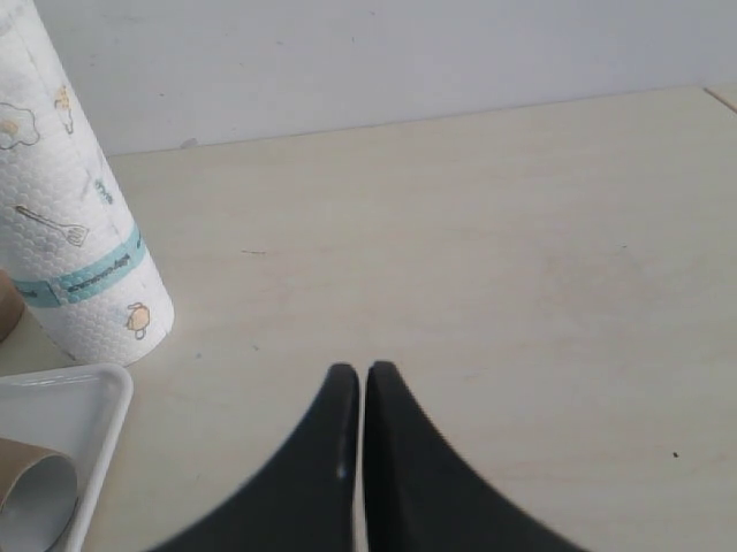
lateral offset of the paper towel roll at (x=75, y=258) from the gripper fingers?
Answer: 171 millimeters left
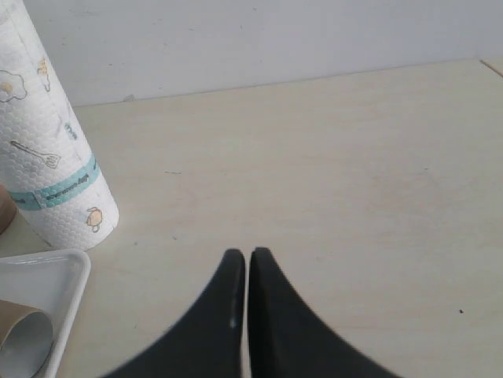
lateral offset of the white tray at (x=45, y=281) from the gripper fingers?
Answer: 190 millimeters left
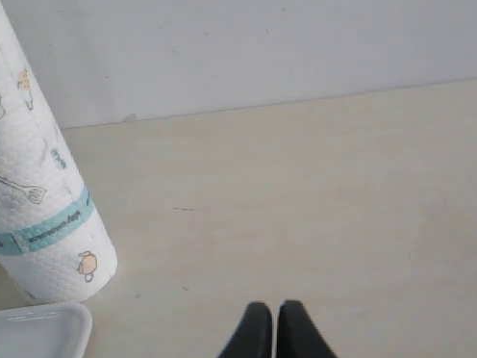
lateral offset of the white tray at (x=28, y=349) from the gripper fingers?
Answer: 186 millimeters left
